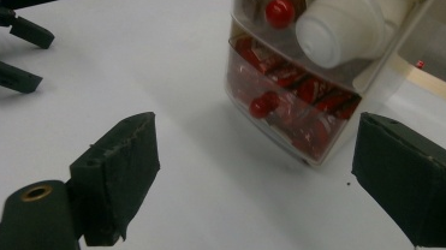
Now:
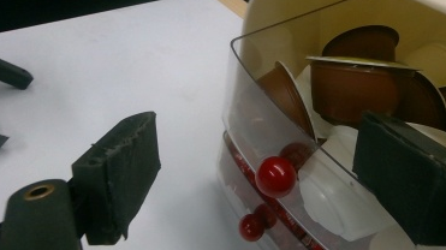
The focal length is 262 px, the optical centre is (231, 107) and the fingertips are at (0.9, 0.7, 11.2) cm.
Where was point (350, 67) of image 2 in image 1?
out of view
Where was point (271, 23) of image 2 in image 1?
out of view
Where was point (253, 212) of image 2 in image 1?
[260, 96]
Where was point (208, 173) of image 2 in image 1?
[217, 98]
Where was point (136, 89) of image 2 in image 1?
[145, 45]
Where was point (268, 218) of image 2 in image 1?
[272, 103]
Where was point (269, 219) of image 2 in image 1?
[274, 103]
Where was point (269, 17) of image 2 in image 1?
out of view
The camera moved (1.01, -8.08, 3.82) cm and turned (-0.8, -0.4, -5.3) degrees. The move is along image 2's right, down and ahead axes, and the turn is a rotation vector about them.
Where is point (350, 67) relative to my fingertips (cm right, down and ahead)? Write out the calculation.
Match in image 1: out of view, so can't triangulate
Depth by eye ≈ 15.0 cm
Right of the camera = (x - centre x) × depth / focal length = (350 - 231) × 15.0 / 262 = 6.8 cm
Down from the camera = (y - centre y) × depth / focal length = (67 - 107) × 15.0 / 262 = -2.3 cm
Offset = (right, down, depth) - fingertips = (6.8, -2.3, 15.0) - (0.9, 0.7, 11.2) = (5.9, -3.0, 3.8) cm
If I closed now, would that point be between the fingertips? no
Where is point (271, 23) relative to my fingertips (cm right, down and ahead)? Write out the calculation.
Match in image 1: out of view, so can't triangulate
Depth by eye ≈ 13.8 cm
Right of the camera = (x - centre x) × depth / focal length = (271 - 231) × 13.8 / 262 = 2.1 cm
Down from the camera = (y - centre y) × depth / focal length = (23 - 107) × 13.8 / 262 = -4.4 cm
Offset = (right, down, depth) - fingertips = (2.1, -4.4, 13.8) - (0.9, 0.7, 11.2) = (1.2, -5.1, 2.6) cm
If I closed now, would that point be between the fingertips? no
